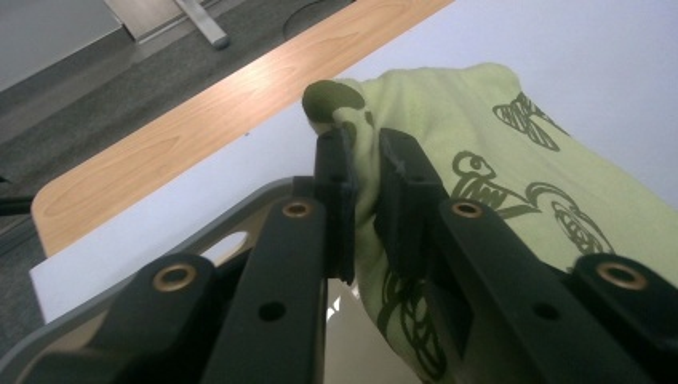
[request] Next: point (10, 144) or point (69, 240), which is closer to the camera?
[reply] Point (69, 240)
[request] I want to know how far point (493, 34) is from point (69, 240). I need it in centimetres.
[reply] 44.7 cm
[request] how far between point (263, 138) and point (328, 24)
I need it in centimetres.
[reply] 18.5 cm
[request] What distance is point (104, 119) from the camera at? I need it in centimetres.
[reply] 127.1 cm
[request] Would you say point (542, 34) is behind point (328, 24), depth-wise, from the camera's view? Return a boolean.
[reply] False
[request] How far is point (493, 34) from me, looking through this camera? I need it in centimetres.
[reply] 34.6 cm
